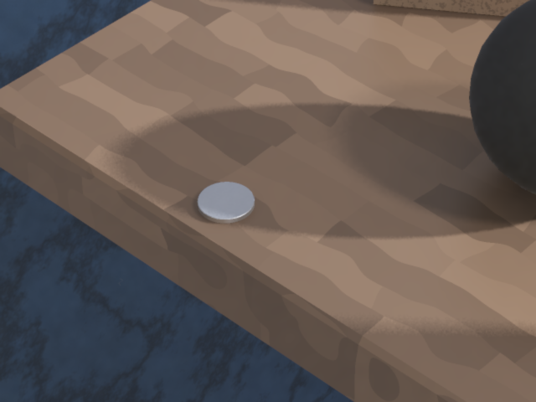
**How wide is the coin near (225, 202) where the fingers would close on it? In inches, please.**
From the image, the width of the coin near (225, 202) is estimated at 0.7 inches.

